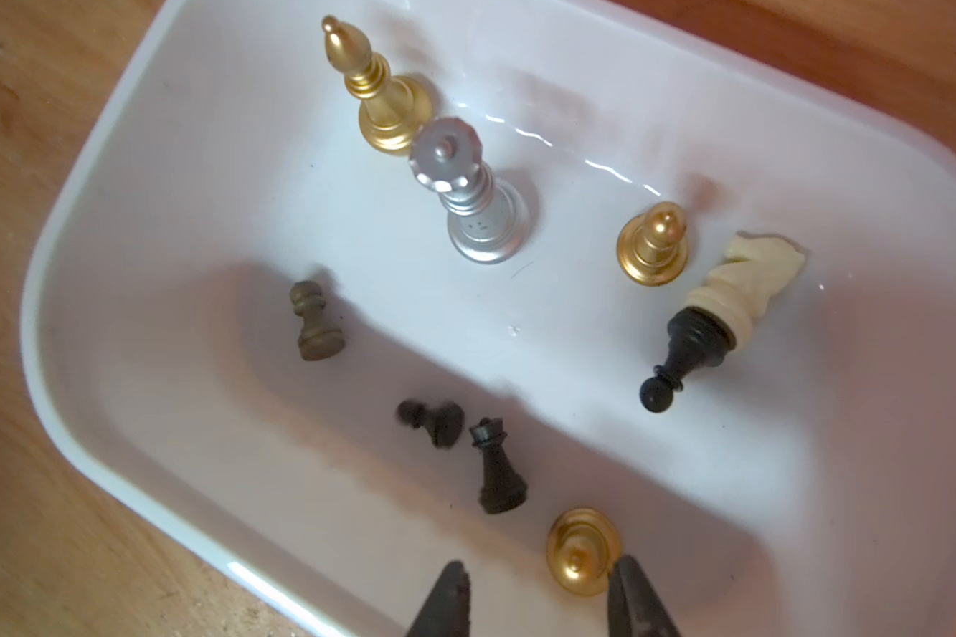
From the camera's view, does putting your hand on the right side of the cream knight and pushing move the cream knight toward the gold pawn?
Yes.

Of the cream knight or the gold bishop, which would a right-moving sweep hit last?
The cream knight.

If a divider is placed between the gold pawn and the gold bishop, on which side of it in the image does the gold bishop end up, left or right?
Left.

